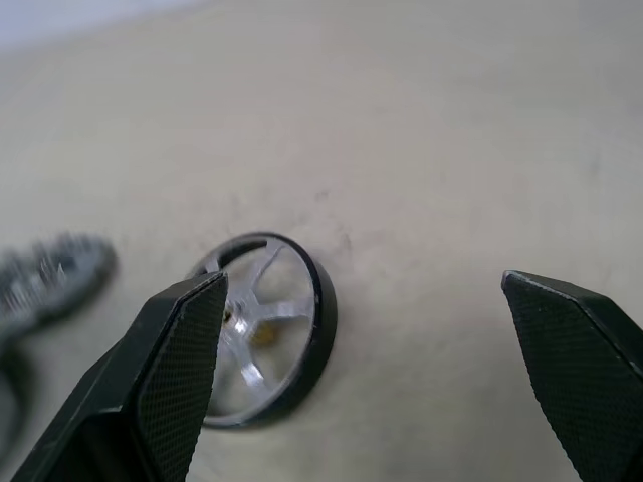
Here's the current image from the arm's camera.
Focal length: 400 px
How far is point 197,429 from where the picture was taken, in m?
0.078 metres.

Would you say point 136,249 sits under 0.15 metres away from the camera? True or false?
False.

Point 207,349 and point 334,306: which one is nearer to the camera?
Point 207,349.

